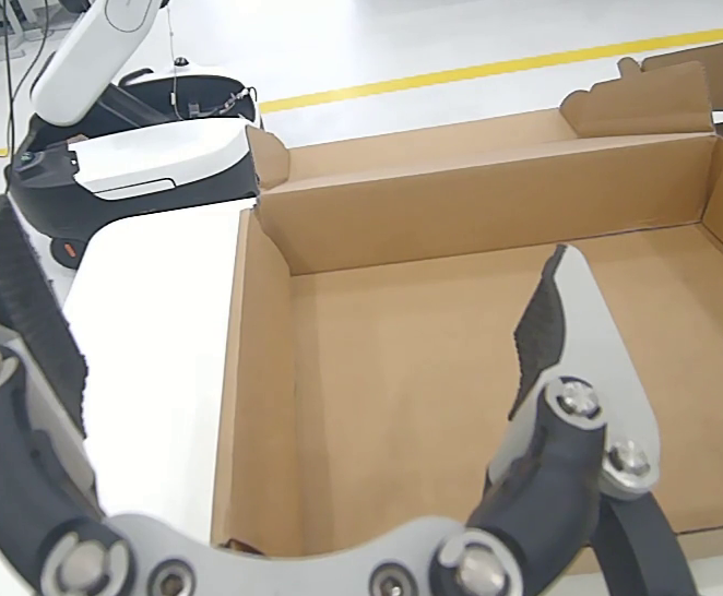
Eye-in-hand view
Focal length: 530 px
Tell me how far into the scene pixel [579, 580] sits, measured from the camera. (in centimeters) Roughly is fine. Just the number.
25
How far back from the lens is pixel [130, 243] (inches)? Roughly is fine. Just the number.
17
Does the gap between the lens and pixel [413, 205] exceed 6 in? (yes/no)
yes
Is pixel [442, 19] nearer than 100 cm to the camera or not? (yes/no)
no
